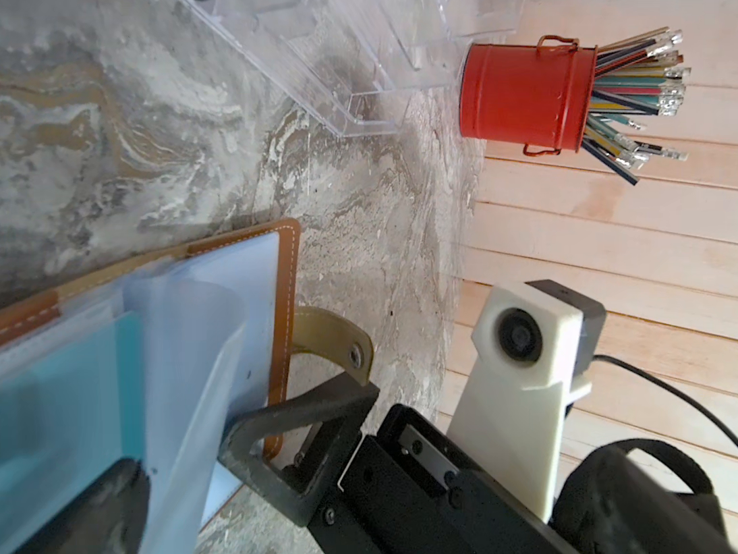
How far across, left or right, is the teal credit card @ (12, 432) from the jaws in centimetres? Use signs: + is left.
Answer: 6.9
Is the teal credit card @ (12, 432) higher or lower than the gripper's aim point in the wrist camera, and by what distance in centimetres? Positive means down.
Answer: -1.2
